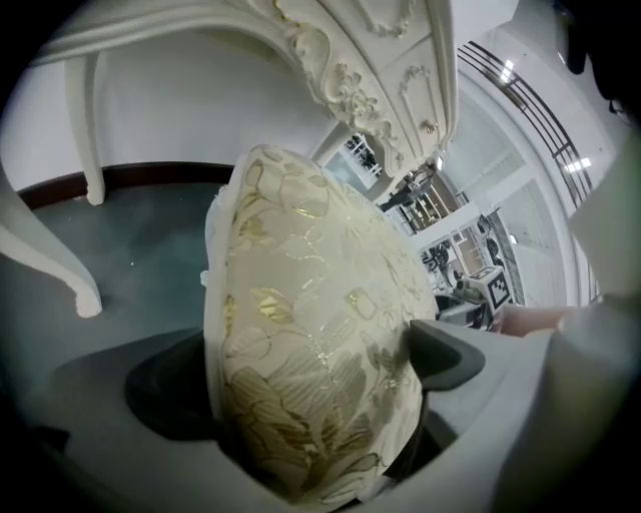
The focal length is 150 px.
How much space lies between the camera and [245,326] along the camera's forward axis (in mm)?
65

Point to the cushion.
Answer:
(310, 370)

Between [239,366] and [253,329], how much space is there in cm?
1.9

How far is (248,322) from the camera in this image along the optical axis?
2.63 inches

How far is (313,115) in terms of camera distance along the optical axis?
0.590 metres

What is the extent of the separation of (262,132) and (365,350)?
0.852 meters

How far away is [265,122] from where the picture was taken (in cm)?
54.9

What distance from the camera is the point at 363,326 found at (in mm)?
93

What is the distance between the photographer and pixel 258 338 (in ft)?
0.210

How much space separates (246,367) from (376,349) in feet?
0.264

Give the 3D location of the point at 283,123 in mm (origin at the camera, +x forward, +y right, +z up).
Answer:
(591, -176, 641)

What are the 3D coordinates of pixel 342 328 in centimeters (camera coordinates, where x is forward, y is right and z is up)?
(8.5, 1.3, -4.4)

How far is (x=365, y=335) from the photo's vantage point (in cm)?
9.1

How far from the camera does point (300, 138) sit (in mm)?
679
